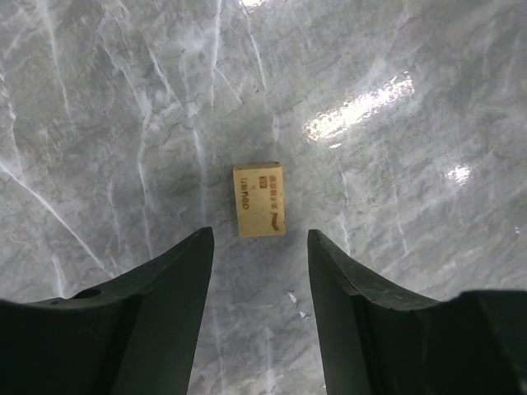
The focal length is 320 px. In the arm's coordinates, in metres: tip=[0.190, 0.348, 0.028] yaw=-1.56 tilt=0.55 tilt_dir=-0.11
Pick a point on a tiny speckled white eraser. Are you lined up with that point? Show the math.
Tiny speckled white eraser: at (258, 181)
Where the gripper would land: (258, 233)
Offset right in the image ≈ 0.001 m
Offset up in the image ≈ 0.025 m
Image right, in the arm's axes = (cos(yaw), sin(yaw)) = (cos(-1.56), sin(-1.56)) = (0.011, -1.000)
Image up, in the arm's axes = (-sin(yaw), cos(yaw)) = (1.000, 0.011)
Move = offset right * image right + offset up * image up = 0.001 * (0.011, -1.000) + 0.025 * (1.000, 0.011) = (0.025, -0.001) m
Goal = tip + move = (0.190, 0.348) + (0.025, -0.001) = (0.215, 0.347) m
Distance to move = sqrt(0.025^2 + (-0.001)^2) = 0.025 m
Lined up (within 0.02 m)? 0.025 >= 0.02, so no
